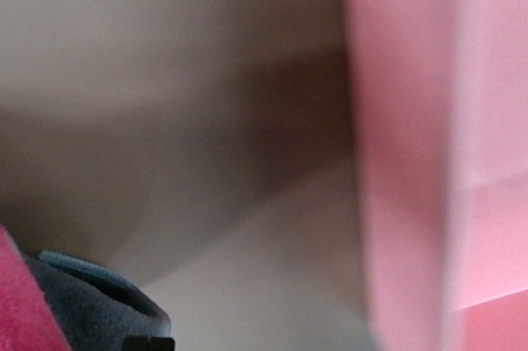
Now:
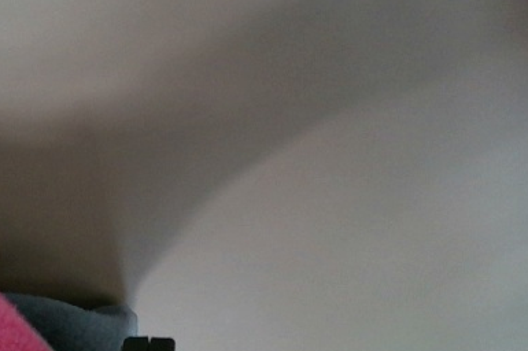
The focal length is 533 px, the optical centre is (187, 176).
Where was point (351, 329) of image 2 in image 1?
out of view
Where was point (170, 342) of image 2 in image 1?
on the gripper
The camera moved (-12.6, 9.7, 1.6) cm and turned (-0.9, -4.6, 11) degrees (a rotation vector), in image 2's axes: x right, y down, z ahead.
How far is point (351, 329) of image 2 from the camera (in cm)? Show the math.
Match in image 1: out of view, so can't triangulate
Depth by eye ≈ 36.9 cm
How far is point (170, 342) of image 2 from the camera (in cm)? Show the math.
Match in image 1: it moves with the camera, so can't triangulate
Depth by eye ≈ 15.7 cm
